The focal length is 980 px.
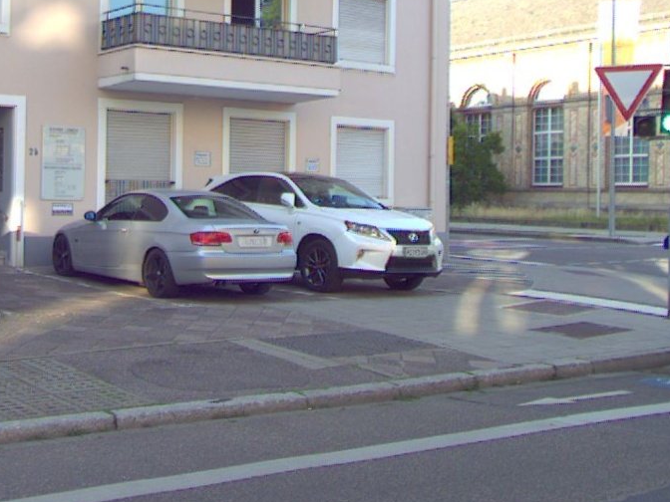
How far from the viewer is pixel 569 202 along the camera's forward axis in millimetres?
51247

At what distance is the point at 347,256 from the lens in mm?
13832

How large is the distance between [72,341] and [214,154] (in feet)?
31.4

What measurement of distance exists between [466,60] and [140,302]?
53.4 metres

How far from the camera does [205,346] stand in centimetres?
910

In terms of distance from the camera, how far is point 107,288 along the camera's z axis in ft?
41.4

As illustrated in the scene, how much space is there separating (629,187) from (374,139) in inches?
1429

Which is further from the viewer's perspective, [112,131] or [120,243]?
[112,131]

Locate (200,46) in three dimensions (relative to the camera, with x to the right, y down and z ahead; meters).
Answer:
(-2.23, -3.28, 16.22)

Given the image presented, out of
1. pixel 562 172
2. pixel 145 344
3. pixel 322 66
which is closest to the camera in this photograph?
pixel 145 344

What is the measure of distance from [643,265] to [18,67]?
13.9m

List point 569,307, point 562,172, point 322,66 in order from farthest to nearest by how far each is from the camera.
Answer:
point 562,172, point 322,66, point 569,307

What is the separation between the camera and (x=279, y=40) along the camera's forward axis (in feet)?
57.3

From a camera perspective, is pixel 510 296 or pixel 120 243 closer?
pixel 120 243

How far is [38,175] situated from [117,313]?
604 centimetres

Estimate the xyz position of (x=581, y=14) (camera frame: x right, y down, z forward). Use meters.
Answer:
(13.03, -12.54, 57.46)

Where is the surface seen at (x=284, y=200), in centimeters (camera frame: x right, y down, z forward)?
(-77, -70, 1465)

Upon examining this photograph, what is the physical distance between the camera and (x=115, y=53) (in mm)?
15584

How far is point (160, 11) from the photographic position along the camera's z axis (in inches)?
617

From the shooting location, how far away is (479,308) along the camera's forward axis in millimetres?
12744

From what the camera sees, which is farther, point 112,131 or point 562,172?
point 562,172

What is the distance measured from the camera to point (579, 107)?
56461 mm

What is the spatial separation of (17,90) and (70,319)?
22.1 ft
